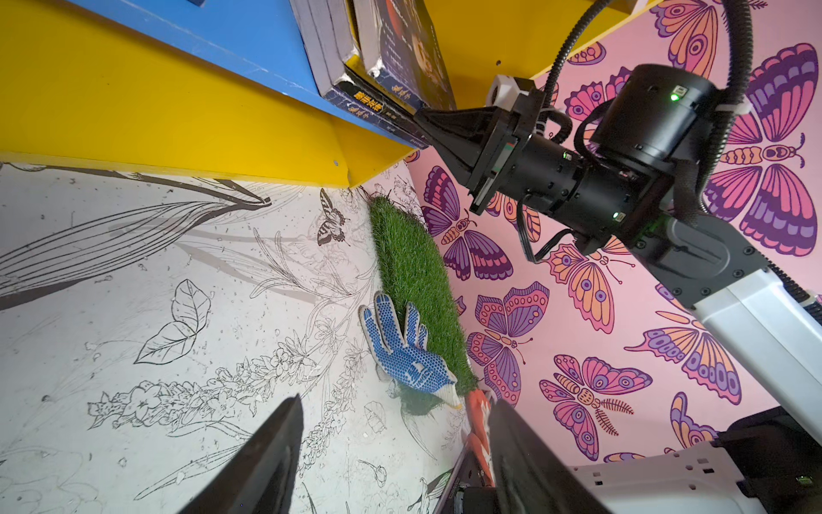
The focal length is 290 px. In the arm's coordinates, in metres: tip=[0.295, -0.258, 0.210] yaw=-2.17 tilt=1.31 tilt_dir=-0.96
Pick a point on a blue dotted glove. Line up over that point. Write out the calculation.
Blue dotted glove: at (404, 351)
Where the gripper would land: (141, 457)
Offset right in the image ~ 0.252 m
Offset up in the image ~ 0.131 m
Image right, in the arm's axes = (cos(yaw), sin(yaw)) = (cos(-2.17), sin(-2.17)) = (-0.564, -0.826)
Image up, in the arm's axes = (-sin(yaw), cos(yaw)) = (0.826, -0.564)
Move = offset right * image right + offset up * image up = 0.252 * (-0.564, -0.826) + 0.131 * (0.826, -0.564) = (-0.034, -0.282) m
Goal = tip + move = (0.295, -0.258) + (-0.034, -0.282) = (0.261, -0.540) m
Distance to move = sqrt((-0.034)**2 + (-0.282)**2) = 0.284 m
Lined up already (within 0.02 m)? 0.284 >= 0.02, so no
